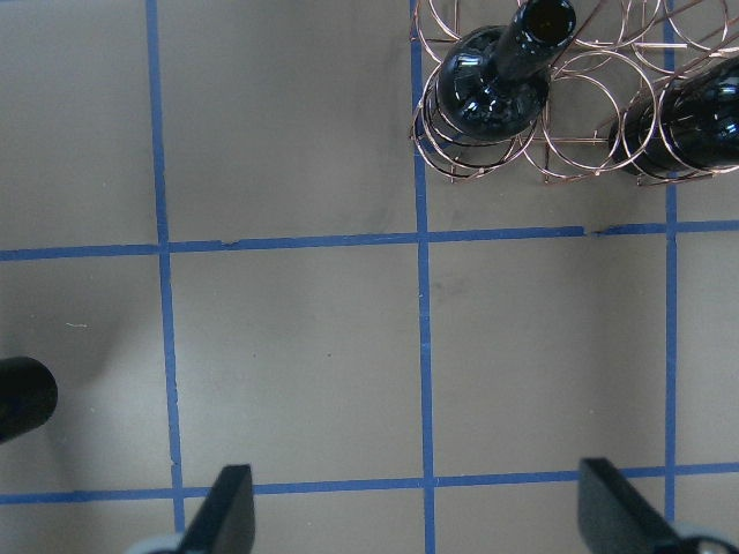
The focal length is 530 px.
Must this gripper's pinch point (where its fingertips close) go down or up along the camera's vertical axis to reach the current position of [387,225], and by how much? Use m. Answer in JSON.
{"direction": "up", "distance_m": 0.105}

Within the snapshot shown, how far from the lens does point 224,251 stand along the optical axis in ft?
1.65

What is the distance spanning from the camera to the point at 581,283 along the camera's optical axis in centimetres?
51.0

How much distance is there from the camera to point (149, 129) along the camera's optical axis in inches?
19.44

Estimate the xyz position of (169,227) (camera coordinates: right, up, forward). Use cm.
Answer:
(-19.5, 4.3, 50.1)

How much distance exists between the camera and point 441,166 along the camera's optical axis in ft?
1.65

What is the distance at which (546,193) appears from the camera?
19.82 inches

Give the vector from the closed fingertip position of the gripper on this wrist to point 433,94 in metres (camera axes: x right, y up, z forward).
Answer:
(0.028, 0.183, 0.207)

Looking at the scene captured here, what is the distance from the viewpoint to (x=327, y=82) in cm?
49.3

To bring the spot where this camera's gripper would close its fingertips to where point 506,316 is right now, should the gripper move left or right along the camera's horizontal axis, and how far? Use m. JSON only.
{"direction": "right", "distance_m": 0.113}

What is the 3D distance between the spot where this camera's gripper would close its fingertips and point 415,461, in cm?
38.1

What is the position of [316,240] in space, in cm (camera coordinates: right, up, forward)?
(-5.6, 3.1, 50.3)

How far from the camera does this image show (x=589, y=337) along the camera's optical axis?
0.51 metres

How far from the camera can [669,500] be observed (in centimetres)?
52.6

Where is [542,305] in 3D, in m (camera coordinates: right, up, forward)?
(0.158, -0.031, 0.511)

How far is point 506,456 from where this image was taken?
0.52 metres

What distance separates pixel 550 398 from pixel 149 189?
0.43 m

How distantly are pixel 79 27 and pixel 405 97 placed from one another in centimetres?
30.7

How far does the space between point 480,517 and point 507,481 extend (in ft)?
0.14

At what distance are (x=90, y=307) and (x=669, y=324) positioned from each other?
55.4 centimetres

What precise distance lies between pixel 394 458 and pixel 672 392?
279 millimetres

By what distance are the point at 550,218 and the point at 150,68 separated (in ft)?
1.30
